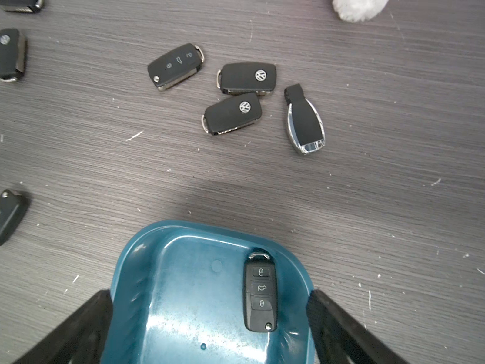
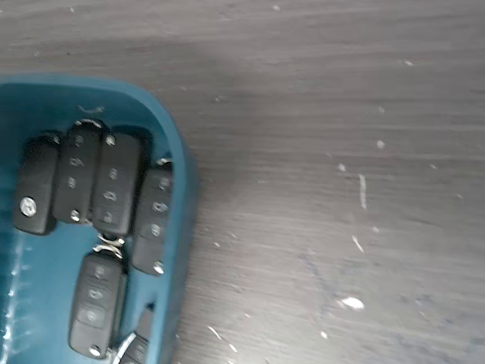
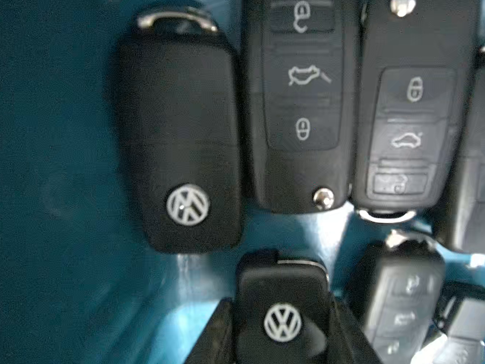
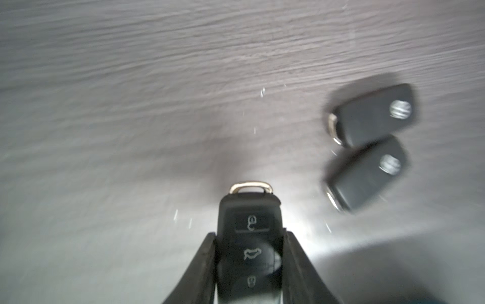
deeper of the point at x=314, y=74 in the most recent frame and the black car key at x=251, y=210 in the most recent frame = point at x=314, y=74 in the most recent frame
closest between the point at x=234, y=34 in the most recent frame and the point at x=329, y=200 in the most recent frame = point at x=234, y=34 in the most recent frame
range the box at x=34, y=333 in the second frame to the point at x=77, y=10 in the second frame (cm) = 23
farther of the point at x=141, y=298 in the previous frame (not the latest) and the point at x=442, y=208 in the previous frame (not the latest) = point at x=141, y=298 in the previous frame (not the latest)
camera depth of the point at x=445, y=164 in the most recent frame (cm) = 16
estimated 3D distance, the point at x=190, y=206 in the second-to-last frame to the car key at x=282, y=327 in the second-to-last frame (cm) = 5
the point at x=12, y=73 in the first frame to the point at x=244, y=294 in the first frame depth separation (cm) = 3
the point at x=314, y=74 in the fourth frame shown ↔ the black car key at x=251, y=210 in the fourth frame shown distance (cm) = 11
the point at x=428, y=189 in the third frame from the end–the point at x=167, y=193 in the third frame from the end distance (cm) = 14
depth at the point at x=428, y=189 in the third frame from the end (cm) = 22
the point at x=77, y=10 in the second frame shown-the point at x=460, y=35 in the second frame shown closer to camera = point at x=460, y=35 in the second frame shown
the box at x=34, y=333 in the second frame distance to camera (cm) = 26
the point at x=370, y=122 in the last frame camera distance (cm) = 13
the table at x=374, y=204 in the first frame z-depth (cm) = 24
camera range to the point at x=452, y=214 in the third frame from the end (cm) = 22
